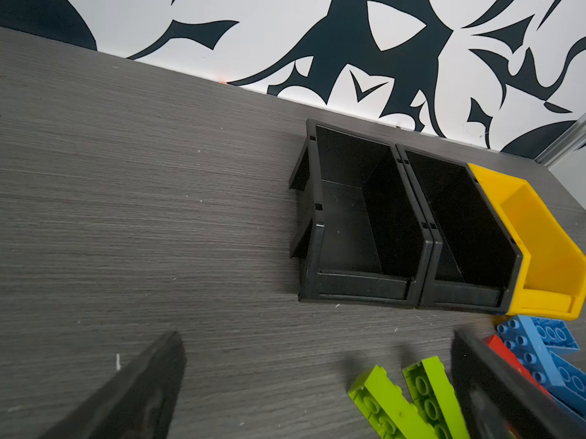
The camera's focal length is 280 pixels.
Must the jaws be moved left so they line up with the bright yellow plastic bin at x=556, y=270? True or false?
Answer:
false
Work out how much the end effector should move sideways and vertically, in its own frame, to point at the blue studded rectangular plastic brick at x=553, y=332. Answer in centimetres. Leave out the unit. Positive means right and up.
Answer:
(+28.2, -19.5)
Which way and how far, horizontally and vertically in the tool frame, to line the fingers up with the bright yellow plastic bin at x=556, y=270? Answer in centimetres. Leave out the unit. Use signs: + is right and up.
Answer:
(+32.6, -16.6)
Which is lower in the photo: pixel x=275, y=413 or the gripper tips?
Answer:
pixel x=275, y=413
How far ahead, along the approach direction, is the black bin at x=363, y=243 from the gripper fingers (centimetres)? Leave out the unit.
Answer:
21.8
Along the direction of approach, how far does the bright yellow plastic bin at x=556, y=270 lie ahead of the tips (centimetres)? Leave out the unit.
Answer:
21.9
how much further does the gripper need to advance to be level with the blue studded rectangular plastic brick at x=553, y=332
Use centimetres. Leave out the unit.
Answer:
15.4
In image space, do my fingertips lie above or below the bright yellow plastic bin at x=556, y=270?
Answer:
below
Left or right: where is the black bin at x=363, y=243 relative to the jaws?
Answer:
right
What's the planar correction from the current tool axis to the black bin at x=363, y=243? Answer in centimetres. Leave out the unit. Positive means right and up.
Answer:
(+6.6, -12.0)
